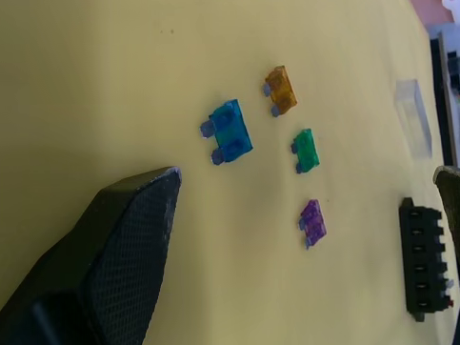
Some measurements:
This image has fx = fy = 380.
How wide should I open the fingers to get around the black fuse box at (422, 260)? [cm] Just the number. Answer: 3
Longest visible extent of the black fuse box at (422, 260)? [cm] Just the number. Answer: 9
